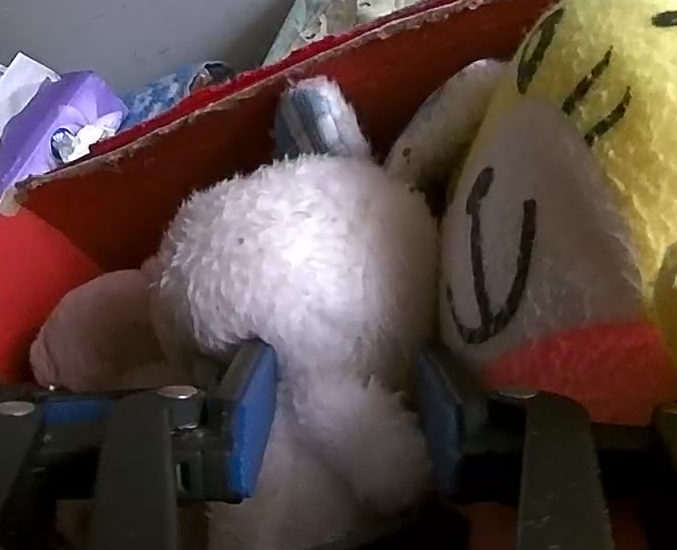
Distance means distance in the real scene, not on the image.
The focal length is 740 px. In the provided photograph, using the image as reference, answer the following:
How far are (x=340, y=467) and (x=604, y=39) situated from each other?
9.7 centimetres

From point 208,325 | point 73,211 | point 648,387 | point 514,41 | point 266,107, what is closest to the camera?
point 648,387

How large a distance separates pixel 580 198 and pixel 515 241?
0.060 ft

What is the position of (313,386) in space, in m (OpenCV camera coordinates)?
(-0.005, 0.023, 0.154)

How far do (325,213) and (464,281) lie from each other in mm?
35

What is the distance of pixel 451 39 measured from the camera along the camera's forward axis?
0.657 ft

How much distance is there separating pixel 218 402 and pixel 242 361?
29 millimetres

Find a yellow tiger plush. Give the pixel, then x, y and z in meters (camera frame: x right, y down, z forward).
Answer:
(653, 169), at (0.050, -0.016, 0.111)

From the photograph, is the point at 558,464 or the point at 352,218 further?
the point at 352,218

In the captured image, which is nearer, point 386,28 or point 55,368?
point 386,28

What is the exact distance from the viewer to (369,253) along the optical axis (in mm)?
163

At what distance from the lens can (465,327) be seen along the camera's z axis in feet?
0.490

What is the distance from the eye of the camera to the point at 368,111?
22.8 cm

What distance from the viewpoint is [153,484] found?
0.074 metres

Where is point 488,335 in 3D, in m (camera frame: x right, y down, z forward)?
(0.028, 0.012, 0.140)

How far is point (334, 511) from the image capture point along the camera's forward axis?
14.7 cm

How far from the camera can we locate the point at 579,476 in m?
0.075

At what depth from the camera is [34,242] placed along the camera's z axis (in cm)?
30.3
